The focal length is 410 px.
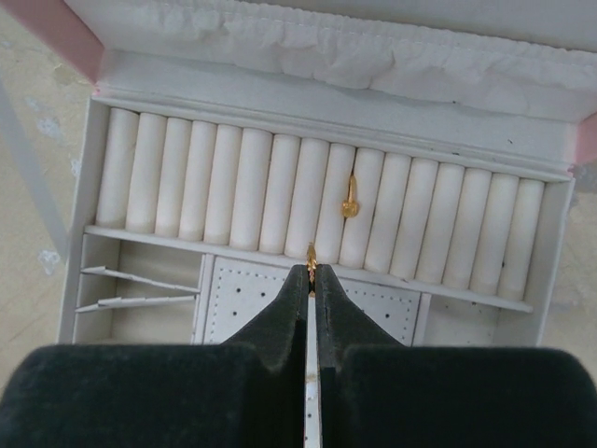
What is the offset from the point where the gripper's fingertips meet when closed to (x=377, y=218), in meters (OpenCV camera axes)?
(0.034, -0.020, 0.048)

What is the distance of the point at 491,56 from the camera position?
13.6 cm

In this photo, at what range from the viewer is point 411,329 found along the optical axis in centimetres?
19.2

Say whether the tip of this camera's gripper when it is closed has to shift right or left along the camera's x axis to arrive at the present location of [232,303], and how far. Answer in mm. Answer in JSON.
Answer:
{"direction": "left", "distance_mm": 37}

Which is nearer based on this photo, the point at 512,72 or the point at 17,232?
the point at 512,72

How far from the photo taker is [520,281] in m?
0.191

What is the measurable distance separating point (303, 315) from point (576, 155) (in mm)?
153

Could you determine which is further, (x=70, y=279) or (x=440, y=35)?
(x=70, y=279)

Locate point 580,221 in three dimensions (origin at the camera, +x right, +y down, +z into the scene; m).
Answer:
(0.183, -0.002, 0.252)

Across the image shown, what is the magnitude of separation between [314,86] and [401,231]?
0.079 meters

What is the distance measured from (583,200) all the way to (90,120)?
288 mm

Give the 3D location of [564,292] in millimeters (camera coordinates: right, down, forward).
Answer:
(175, 45, 256)

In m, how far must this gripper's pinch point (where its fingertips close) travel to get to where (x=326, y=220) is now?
0.054

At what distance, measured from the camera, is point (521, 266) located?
19.1 centimetres

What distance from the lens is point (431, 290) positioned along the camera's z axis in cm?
18.9

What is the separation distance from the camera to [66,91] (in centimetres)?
27.6

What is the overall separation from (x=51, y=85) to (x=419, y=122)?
24.4 cm

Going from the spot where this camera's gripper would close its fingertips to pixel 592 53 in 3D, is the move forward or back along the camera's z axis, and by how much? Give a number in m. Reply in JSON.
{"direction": "back", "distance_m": 0.022}

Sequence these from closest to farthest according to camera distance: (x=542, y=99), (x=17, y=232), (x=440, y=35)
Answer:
(x=440, y=35) → (x=542, y=99) → (x=17, y=232)

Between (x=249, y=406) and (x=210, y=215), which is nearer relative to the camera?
(x=249, y=406)

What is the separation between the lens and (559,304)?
257mm

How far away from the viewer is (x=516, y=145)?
0.577ft

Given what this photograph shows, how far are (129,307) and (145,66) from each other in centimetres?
12.8

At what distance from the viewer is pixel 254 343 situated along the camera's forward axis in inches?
3.00

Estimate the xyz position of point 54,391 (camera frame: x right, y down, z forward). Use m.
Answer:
(-0.019, 0.013, 0.032)

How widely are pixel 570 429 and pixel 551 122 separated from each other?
7.18 inches

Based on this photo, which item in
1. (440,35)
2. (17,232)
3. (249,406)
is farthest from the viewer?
(17,232)
